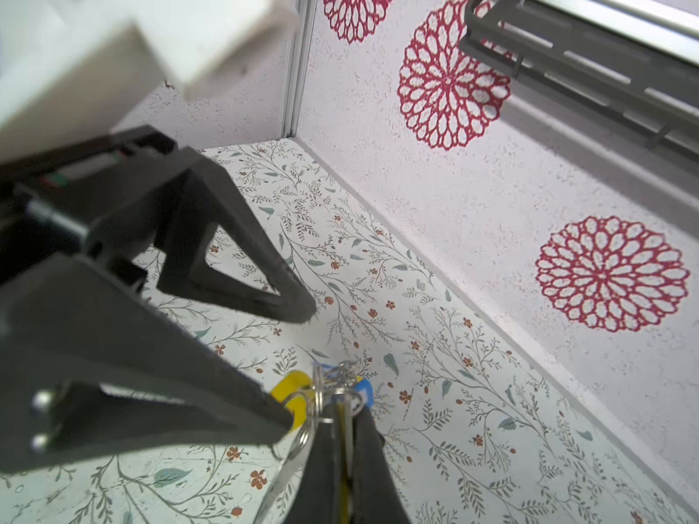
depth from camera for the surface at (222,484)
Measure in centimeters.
Estimated at 30 centimeters.
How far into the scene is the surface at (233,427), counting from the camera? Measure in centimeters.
Roughly 10 centimeters from the viewpoint.
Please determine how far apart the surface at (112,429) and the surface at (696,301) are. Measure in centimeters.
It comes to 59 centimeters.
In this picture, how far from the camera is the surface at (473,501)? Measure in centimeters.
35 centimeters or so.
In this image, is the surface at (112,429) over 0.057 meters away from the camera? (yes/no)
Yes
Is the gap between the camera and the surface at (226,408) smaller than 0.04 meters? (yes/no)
No
